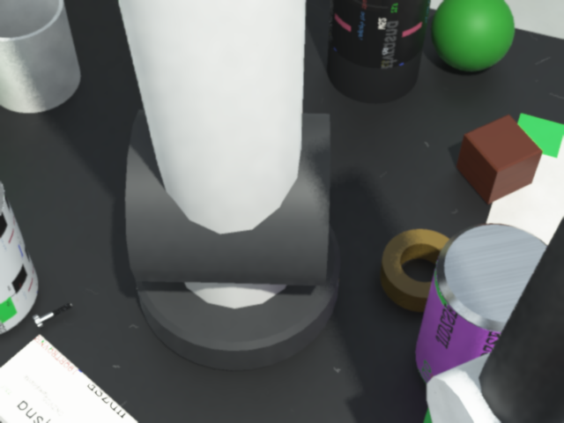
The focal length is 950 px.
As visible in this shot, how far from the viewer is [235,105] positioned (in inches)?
16.57

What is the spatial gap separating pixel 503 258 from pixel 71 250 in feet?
1.01

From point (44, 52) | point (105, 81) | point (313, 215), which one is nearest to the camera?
point (313, 215)

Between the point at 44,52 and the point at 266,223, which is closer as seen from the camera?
the point at 266,223

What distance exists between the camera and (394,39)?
71.0 cm

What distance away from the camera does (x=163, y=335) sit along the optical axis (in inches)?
24.47

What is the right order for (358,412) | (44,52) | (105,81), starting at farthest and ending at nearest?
(105,81) → (44,52) → (358,412)

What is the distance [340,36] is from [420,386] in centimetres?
27.5

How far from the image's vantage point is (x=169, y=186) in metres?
0.52

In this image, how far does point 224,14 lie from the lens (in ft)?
1.19

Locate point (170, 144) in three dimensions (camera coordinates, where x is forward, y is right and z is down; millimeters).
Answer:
(466, -55, -33)

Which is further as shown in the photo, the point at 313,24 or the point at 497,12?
the point at 313,24

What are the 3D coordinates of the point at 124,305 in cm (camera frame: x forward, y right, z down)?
(65.4, -10.8, 6.5)

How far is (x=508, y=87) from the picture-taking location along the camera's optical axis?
0.78 meters

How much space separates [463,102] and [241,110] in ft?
1.25

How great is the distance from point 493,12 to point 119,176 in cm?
31.5

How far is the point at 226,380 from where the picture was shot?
62.1cm

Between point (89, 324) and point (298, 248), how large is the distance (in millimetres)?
184

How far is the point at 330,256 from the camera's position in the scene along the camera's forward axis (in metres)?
0.64

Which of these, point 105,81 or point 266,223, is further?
point 105,81

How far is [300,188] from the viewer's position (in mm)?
532

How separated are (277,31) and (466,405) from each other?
0.581 feet

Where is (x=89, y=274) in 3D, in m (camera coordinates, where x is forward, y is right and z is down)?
(0.669, -0.136, 0.044)
